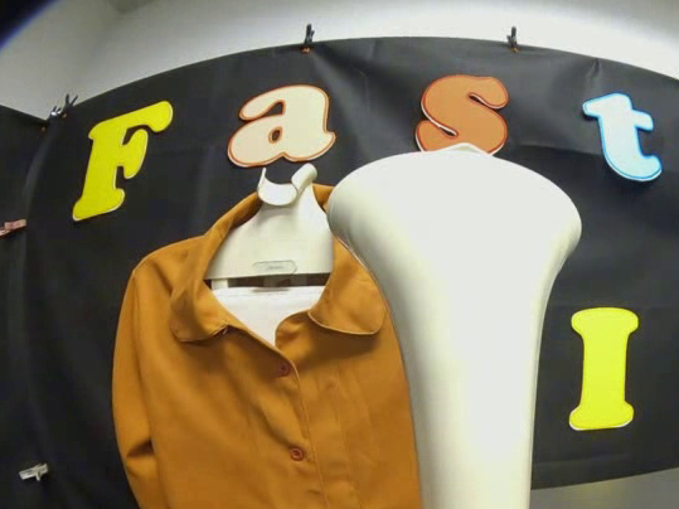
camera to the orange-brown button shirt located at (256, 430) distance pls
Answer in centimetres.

37.1

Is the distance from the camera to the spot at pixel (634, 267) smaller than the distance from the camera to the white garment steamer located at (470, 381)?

no

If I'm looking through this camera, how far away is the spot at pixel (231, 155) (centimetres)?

87.6

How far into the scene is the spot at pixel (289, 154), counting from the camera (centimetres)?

85.4

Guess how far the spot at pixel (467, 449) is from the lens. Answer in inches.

3.5

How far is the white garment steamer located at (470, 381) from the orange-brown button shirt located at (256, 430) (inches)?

13.4

